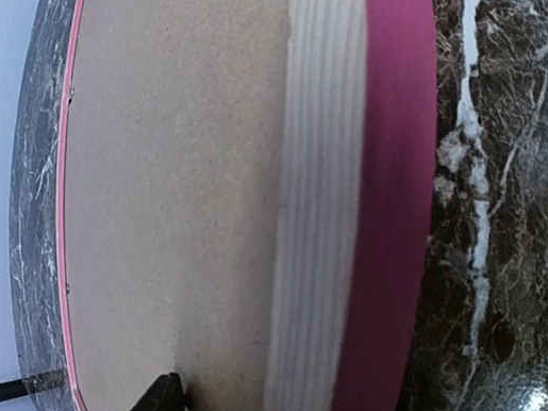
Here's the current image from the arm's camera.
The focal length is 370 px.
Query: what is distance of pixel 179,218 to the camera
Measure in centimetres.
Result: around 10.9 centimetres
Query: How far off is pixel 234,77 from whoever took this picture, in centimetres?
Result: around 8.9 centimetres
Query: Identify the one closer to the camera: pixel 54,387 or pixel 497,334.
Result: pixel 497,334
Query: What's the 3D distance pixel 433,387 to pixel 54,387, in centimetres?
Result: around 51.0 centimetres
